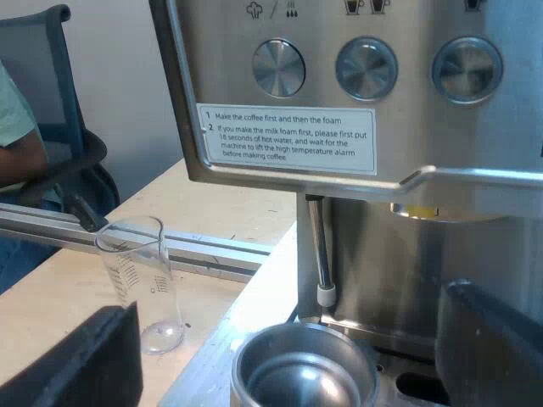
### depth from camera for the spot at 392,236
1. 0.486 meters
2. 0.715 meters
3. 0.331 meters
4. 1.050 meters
3.

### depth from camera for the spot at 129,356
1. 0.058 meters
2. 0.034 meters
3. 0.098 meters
3.

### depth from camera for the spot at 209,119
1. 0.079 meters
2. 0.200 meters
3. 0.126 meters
2.

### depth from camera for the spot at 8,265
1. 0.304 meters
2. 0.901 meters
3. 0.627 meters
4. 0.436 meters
2.

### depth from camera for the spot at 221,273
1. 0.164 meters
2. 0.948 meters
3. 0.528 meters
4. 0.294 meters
3.

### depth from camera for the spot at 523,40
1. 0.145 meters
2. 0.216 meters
1.

